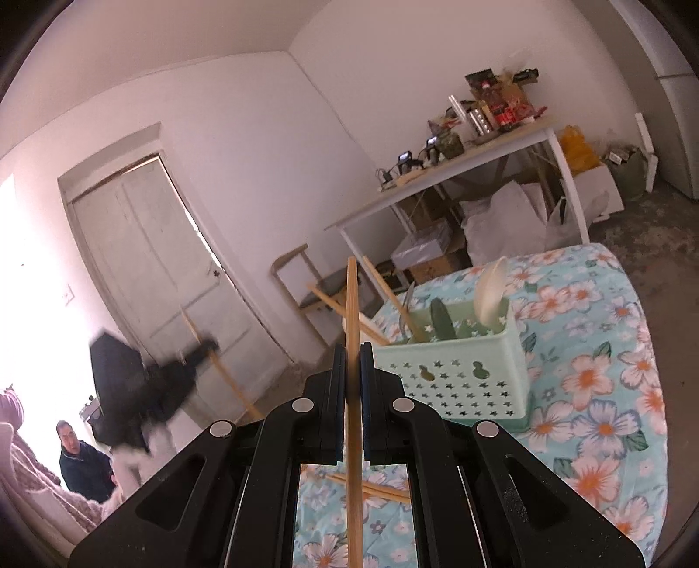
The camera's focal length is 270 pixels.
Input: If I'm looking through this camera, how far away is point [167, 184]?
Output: It's roughly 57.8 in from the lens.
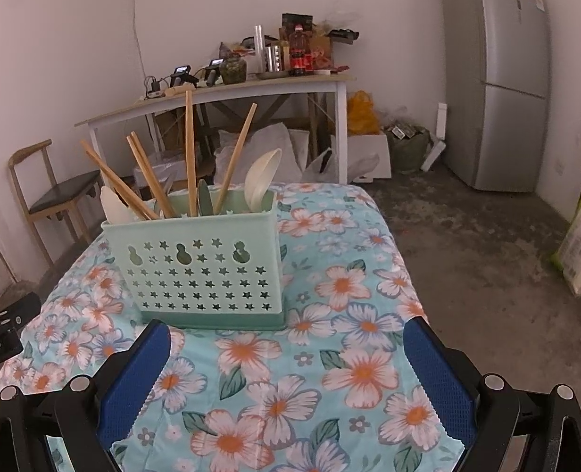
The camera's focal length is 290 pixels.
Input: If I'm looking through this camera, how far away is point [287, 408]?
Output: It's roughly 8.6 in from the lens.
